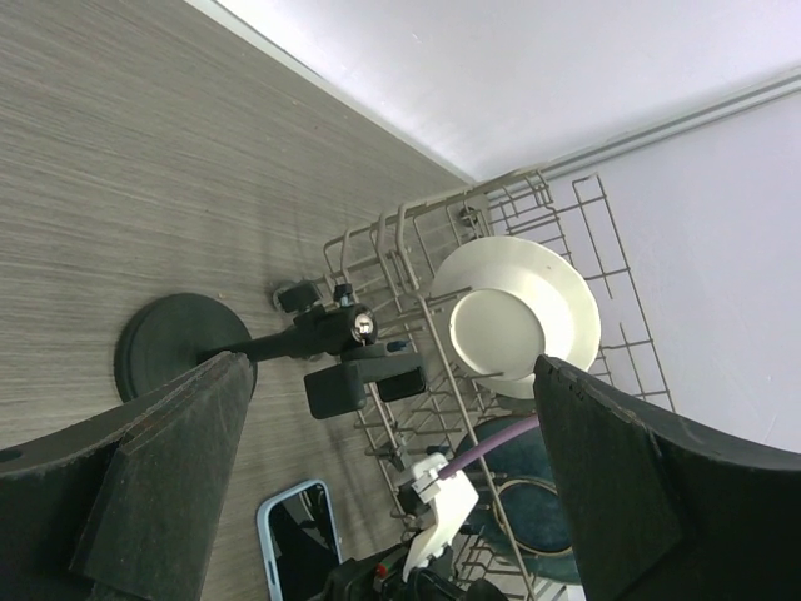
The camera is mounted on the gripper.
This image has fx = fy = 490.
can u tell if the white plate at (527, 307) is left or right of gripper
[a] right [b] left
a

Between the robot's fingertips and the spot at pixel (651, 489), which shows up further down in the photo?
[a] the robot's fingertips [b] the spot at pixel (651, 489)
b

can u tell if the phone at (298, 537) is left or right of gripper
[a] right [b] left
b

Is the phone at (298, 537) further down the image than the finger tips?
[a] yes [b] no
a

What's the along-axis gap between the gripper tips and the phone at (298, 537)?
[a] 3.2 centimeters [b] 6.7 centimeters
a

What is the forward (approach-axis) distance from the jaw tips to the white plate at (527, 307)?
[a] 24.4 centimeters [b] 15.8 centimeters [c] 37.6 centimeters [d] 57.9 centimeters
a

